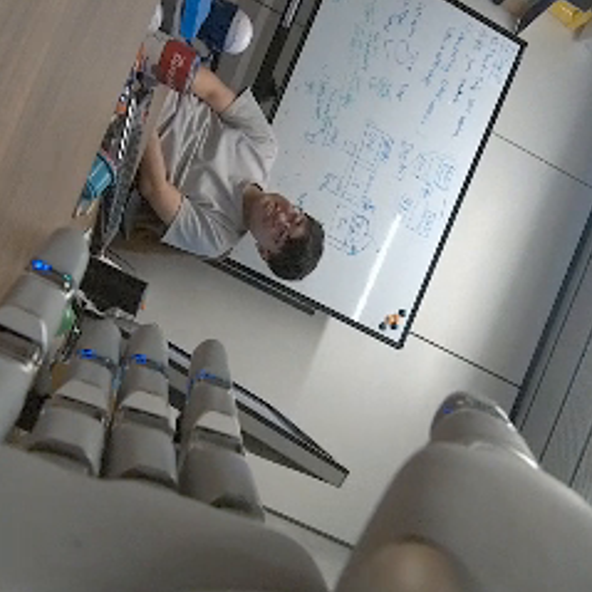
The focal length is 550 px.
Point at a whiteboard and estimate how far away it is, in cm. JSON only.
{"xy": [407, 130], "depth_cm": 194.9}
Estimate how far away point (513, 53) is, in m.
1.972
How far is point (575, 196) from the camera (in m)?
2.225
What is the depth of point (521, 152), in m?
2.200
